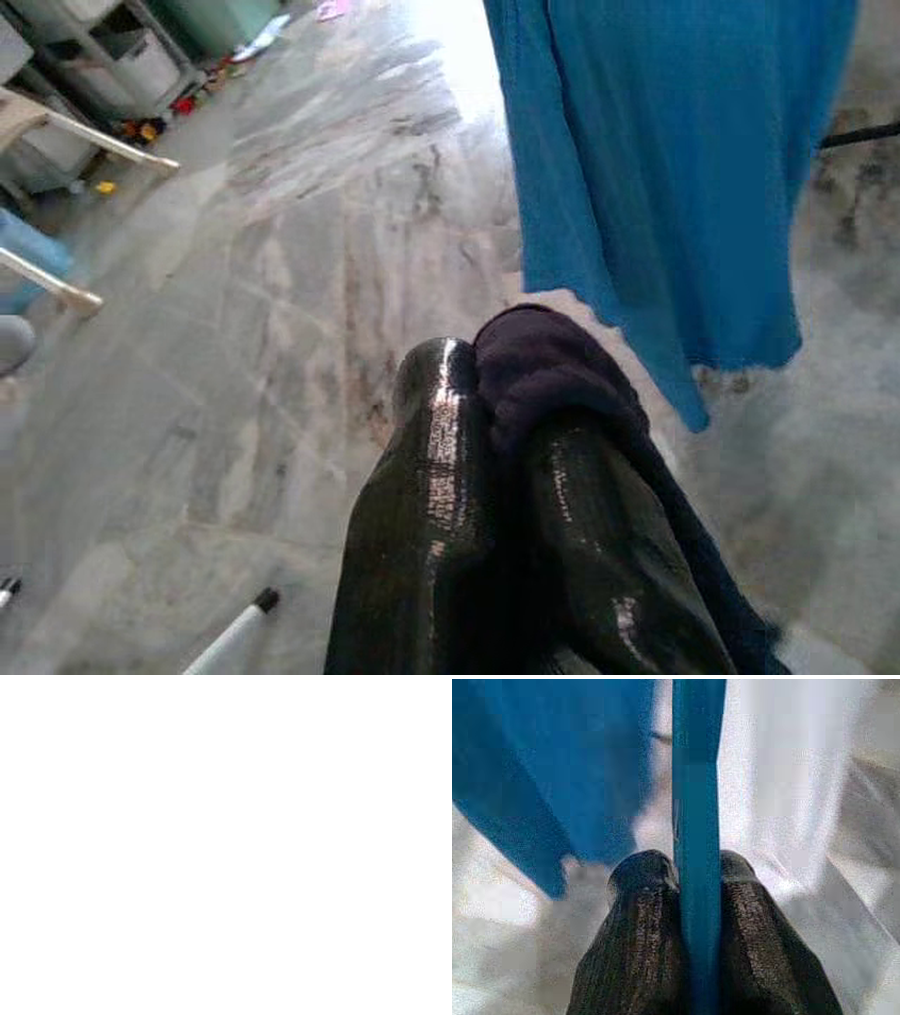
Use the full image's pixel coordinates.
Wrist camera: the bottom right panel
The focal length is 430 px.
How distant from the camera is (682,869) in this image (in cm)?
6.8

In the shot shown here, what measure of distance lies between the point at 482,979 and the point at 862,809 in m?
0.839

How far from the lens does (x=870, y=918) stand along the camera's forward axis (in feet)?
2.660

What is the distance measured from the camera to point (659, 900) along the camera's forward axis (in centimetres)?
7.2

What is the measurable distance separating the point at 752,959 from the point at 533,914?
82.2 cm

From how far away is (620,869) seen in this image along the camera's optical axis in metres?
0.088

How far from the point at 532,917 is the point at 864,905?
63.5 centimetres

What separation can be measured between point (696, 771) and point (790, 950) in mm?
34

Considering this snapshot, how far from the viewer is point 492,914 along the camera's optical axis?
825 millimetres

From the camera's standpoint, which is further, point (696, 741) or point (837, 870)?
point (837, 870)

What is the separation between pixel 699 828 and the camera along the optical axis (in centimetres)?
7.3

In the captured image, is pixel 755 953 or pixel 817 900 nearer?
pixel 755 953

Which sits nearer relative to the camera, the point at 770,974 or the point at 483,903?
the point at 770,974

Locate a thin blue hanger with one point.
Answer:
(700, 730)

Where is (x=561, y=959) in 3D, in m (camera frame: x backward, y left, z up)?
(-0.780, 0.209, -0.205)

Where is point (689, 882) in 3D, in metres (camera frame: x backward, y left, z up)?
(-0.070, -0.002, -0.006)

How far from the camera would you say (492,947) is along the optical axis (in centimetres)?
79.0

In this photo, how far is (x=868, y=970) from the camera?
759 millimetres
